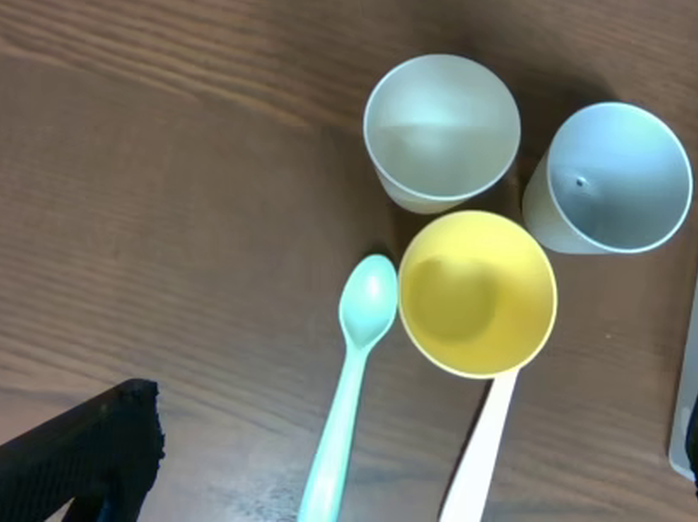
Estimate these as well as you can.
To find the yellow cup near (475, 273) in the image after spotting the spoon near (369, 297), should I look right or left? right
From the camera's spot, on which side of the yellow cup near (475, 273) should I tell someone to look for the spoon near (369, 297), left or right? left
